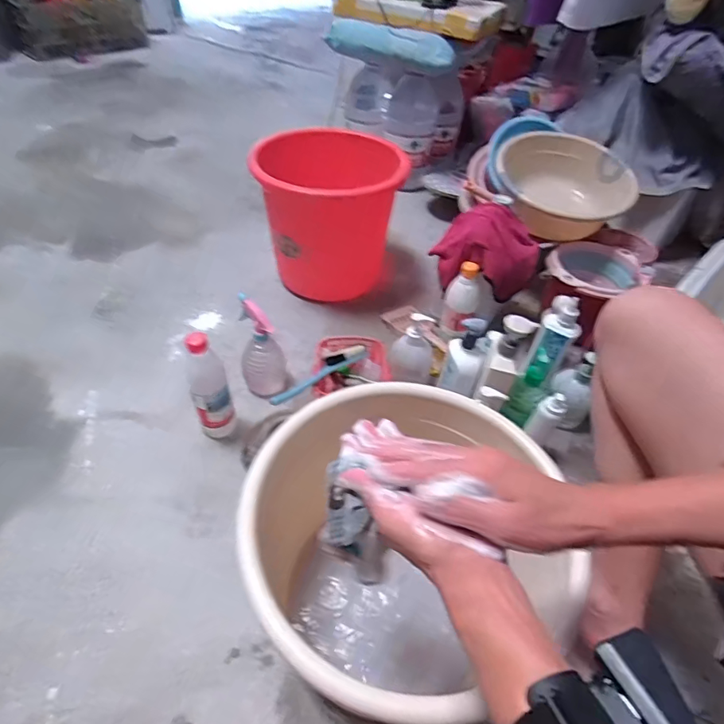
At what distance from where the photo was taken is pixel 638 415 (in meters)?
0.486

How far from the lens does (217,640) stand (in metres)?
0.633

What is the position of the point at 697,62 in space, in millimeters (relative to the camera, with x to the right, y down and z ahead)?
(765, -683, 1085)

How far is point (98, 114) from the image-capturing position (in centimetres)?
197.5

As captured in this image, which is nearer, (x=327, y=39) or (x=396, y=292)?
(x=396, y=292)

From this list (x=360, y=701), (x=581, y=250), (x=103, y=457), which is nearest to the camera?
(x=360, y=701)

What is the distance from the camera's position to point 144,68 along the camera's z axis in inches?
88.04

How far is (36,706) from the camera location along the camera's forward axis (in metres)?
0.567

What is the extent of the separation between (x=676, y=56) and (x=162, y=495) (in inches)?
56.19

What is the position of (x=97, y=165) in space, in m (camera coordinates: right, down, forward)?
(-0.893, -0.665, 1.607)

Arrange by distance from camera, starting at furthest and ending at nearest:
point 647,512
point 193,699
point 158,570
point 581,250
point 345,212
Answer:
point 581,250, point 345,212, point 158,570, point 193,699, point 647,512

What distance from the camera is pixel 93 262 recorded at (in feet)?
3.952

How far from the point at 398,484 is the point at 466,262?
0.668m

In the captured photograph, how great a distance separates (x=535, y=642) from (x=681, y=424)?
0.305 metres

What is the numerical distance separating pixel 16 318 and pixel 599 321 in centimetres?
114.4

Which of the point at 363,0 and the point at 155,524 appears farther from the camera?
the point at 363,0

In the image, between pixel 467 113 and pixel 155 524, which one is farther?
pixel 467 113

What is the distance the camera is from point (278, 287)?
115.8cm

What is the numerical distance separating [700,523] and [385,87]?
5.502 feet

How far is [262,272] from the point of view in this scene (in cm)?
121.0

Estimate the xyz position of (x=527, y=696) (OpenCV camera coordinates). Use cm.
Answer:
(8.3, 16.8, 23.9)

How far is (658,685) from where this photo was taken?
0.807ft

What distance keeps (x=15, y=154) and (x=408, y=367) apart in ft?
5.073
